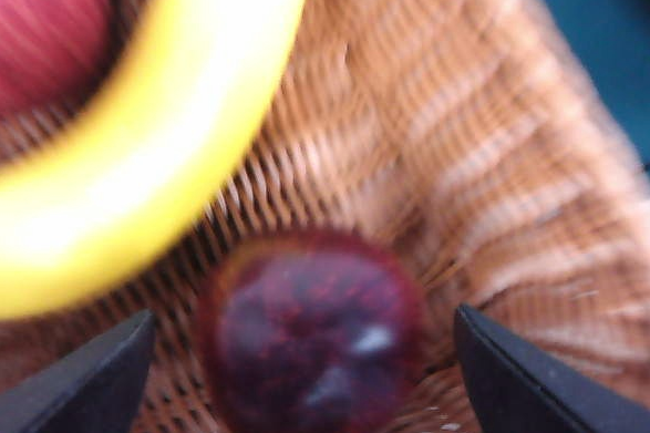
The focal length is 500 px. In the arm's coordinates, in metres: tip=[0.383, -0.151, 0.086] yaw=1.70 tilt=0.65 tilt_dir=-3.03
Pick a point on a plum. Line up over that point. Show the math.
Plum: pixel (309, 343)
Where the gripper would land: (310, 321)
Error right in the image ≈ 0.000 m
Error up in the image ≈ -0.005 m
Image right, in the arm's axes = (cos(yaw), sin(yaw)) = (cos(1.70), sin(1.70)) = (-0.129, 0.992)
Image up, in the arm's axes = (-sin(yaw), cos(yaw)) = (-0.992, -0.129)
Move = error right × image right + error up × image up = 0.000 × (-0.129, 0.992) + (-0.005) × (-0.992, -0.129) = (0.005, 0.001) m
Target = tip + move = (0.383, -0.151) + (0.005, 0.001) = (0.388, -0.150) m
Length of the move = √(0.005² + 0.001²) = 0.005 m
Lined up already (within 0.02 m)? 0.005 < 0.02, so yes
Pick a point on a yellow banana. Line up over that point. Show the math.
Yellow banana: pixel (131, 156)
Where the gripper would land: (310, 321)
Error right in the image ≈ -0.048 m
Error up in the image ≈ 0.044 m
Image right, in the arm's axes = (cos(yaw), sin(yaw)) = (cos(1.70), sin(1.70)) = (-0.129, 0.992)
Image up, in the arm's axes = (-sin(yaw), cos(yaw)) = (-0.992, -0.129)
Move = error right × image right + error up × image up = -0.048 × (-0.129, 0.992) + 0.044 × (-0.992, -0.129) = (-0.037, -0.053) m
Target = tip + move = (0.383, -0.151) + (-0.037, -0.053) = (0.346, -0.204) m
Length of the move = √((-0.037)² + (-0.053)²) = 0.065 m
Lined up already (within 0.02 m)? 0.065 ≥ 0.02, so no
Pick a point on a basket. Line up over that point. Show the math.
Basket: pixel (475, 156)
Where the gripper would land: (310, 321)
Error right in the image ≈ 0.052 m
Error up in the image ≈ 0.051 m
Image right, in the arm's axes = (cos(yaw), sin(yaw)) = (cos(1.70), sin(1.70)) = (-0.129, 0.992)
Image up, in the arm's axes = (-sin(yaw), cos(yaw)) = (-0.992, -0.129)
Move = error right × image right + error up × image up = 0.052 × (-0.129, 0.992) + 0.051 × (-0.992, -0.129) = (-0.057, 0.045) m
Target = tip + move = (0.383, -0.151) + (-0.057, 0.045) = (0.326, -0.106) m
Length of the move = √((-0.057)² + 0.045²) = 0.073 m
Lined up already (within 0.02 m)? 0.073 ≥ 0.02, so no
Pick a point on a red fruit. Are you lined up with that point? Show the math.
Red fruit: pixel (10, 24)
Where the gripper would land: (310, 321)
Error right in the image ≈ -0.076 m
Error up in the image ≈ 0.073 m
Image right, in the arm's axes = (cos(yaw), sin(yaw)) = (cos(1.70), sin(1.70)) = (-0.129, 0.992)
Image up, in the arm's axes = (-sin(yaw), cos(yaw)) = (-0.992, -0.129)
Move = error right × image right + error up × image up = -0.076 × (-0.129, 0.992) + 0.073 × (-0.992, -0.129) = (-0.063, -0.085) m
Target = tip + move = (0.383, -0.151) + (-0.063, -0.085) = (0.320, -0.236) m
Length of the move = √((-0.063)² + (-0.085)²) = 0.106 m
Lined up (within 0.02 m)? 0.106 ≥ 0.02, so no
